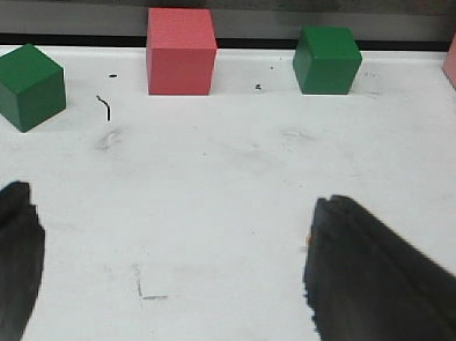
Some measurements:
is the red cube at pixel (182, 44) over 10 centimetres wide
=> no
